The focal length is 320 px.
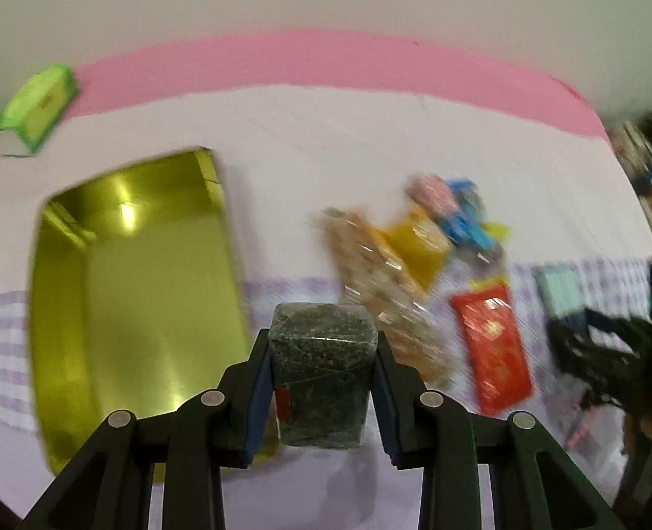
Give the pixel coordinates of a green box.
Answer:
(36,109)

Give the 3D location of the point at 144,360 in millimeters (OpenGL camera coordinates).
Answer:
(-133, -71, -197)

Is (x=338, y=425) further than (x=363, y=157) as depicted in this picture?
No

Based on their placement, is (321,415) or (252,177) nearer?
(321,415)

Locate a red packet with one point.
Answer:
(496, 345)

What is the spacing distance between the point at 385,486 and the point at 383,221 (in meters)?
0.216

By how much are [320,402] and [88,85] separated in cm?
53.2

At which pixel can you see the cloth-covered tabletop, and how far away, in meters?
(319, 150), 0.301 meters

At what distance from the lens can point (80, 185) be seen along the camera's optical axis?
0.202 metres

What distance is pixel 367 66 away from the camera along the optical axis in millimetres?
389

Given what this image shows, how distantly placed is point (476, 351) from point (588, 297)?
7.51 inches

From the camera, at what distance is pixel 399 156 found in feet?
1.026

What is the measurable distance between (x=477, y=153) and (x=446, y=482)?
0.374m

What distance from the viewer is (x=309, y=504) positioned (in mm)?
174

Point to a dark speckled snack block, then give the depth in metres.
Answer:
(321, 371), 0.104 metres

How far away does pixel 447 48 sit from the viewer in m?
0.427

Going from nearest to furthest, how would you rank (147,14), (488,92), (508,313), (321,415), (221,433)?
(221,433), (321,415), (508,313), (147,14), (488,92)

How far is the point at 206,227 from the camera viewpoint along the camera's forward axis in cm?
24.7

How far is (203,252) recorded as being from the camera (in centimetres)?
23.7

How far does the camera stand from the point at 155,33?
33.2cm

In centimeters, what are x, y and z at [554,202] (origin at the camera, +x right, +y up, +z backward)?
(29.7, 7.8, -32.7)

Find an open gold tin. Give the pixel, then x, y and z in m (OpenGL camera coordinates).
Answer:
[134,289], at (-0.151, -0.020, -0.217)
